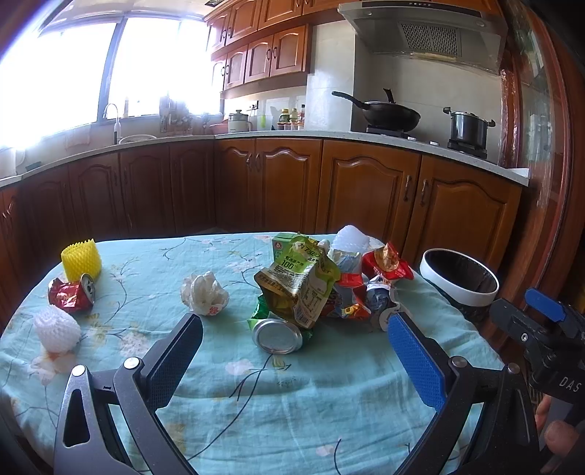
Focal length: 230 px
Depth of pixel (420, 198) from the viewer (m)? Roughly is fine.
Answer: 0.79m
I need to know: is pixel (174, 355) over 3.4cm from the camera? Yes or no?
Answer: yes
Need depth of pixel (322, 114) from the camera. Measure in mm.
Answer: 1206mm
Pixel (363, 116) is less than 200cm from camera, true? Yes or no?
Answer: yes
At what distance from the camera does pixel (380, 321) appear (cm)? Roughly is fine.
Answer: 27cm
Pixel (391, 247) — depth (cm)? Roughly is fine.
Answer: 36cm
